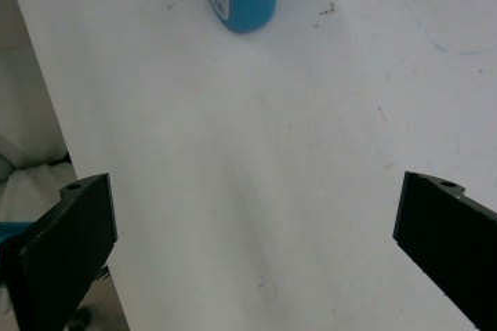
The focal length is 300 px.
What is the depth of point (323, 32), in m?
0.245
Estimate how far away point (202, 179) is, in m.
0.231
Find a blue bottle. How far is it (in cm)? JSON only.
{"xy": [243, 14], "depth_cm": 22.5}
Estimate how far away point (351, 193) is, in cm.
22.4
